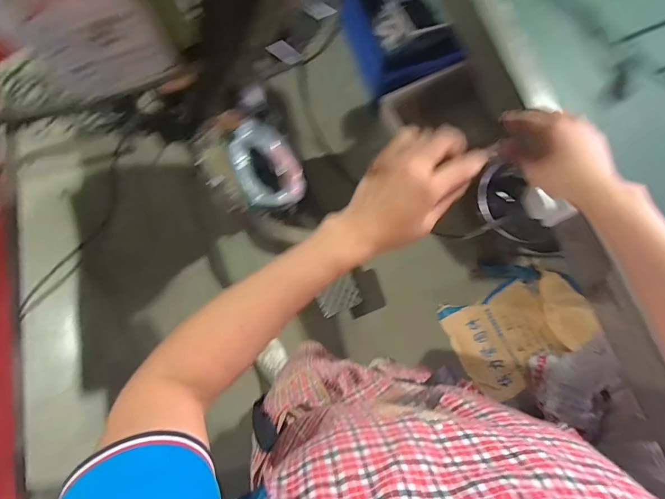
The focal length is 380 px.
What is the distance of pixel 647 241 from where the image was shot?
34.8 cm

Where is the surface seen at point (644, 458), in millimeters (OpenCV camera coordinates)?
(891, 598, 1084)

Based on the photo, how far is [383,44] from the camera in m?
1.40

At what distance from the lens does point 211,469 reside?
9.92 inches

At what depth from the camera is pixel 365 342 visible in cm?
139.0

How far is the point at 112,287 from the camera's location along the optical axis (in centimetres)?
136.8

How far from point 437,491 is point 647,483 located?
133.6 cm

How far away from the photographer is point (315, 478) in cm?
21.4

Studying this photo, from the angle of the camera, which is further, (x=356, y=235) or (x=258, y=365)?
(x=258, y=365)

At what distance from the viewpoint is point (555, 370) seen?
3.694 feet

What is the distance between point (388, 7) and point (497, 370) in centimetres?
143.5

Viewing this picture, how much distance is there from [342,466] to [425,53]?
133.3 centimetres

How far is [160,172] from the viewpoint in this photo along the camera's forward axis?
4.795ft

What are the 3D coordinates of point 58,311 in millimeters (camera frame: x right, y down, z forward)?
(-1010, 228, 1398)

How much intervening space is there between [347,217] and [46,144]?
5.043ft

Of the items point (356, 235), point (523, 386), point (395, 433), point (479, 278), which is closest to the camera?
point (395, 433)

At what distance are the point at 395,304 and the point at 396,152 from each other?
3.720 feet

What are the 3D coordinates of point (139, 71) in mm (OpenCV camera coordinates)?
(-133, -123, 263)

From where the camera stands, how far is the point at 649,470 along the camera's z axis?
1.07 metres

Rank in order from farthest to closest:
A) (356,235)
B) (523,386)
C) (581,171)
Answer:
1. (523,386)
2. (581,171)
3. (356,235)

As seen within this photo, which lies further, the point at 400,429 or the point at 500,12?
the point at 500,12

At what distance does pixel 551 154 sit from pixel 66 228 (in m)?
1.67
